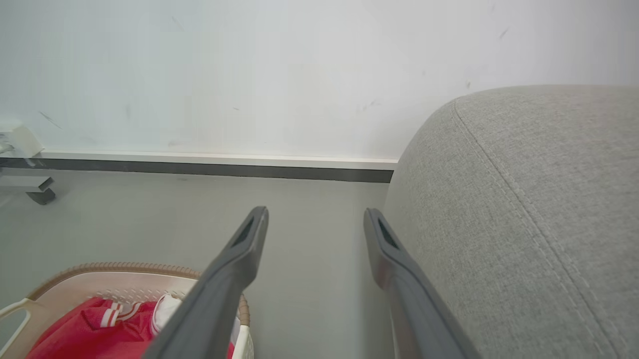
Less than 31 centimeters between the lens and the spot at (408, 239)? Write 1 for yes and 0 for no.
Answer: 1
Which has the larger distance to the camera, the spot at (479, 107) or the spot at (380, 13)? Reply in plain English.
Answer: Of the spot at (479, 107) and the spot at (380, 13), the camera is farther from the spot at (380, 13).
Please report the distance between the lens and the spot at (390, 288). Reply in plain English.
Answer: The spot at (390, 288) has a depth from the camera of 7.7 centimeters.
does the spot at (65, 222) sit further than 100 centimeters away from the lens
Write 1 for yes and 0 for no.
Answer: 0
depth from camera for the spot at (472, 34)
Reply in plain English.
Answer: The camera depth at the spot at (472, 34) is 40.8 centimeters.
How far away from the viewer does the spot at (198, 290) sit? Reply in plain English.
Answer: The range from the camera to the spot at (198, 290) is 6.9 centimeters.
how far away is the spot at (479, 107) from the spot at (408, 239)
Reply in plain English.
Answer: The real-world distance between the spot at (408, 239) and the spot at (479, 107) is approximately 14.4 centimeters.
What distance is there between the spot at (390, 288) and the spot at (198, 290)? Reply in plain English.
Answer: The spot at (198, 290) lies at a distance from the spot at (390, 288) of about 5.8 centimeters.
